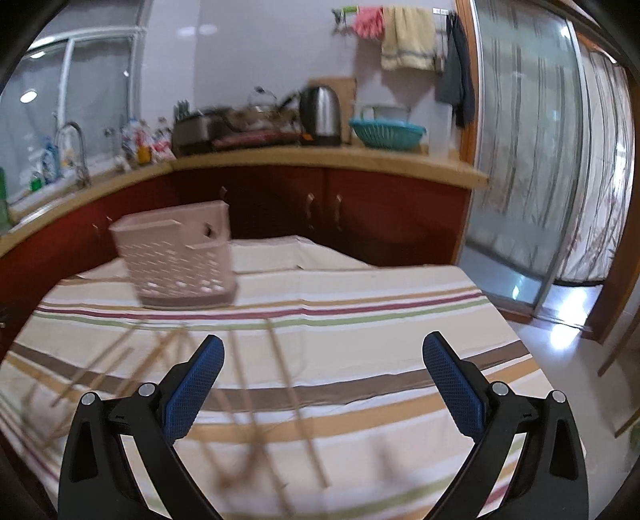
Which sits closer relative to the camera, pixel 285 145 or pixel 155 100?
pixel 285 145

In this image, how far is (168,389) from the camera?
6.7cm

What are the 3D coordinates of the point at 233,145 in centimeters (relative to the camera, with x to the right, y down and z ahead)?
(-33.7, -48.2, 81.7)

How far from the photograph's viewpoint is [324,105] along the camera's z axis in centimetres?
67.6

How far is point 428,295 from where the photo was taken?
15.13 inches

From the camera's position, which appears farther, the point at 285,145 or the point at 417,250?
the point at 285,145

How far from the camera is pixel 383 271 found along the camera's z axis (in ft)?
1.468

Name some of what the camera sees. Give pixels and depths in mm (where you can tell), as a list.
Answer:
- glass sliding door [560, 180]
- kettle [320, 116]: 693 mm

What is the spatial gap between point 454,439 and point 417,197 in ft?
1.704

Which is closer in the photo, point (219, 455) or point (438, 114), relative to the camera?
point (219, 455)

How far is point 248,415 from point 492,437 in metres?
0.228

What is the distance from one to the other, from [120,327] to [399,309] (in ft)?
1.473

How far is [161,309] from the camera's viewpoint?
1.104 feet

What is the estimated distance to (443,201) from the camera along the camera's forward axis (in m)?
0.522

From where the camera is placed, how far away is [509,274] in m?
1.221

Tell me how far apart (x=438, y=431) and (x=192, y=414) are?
228 millimetres

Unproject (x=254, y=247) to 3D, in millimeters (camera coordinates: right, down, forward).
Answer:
(-154, -51, 552)

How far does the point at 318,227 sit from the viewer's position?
0.704 m
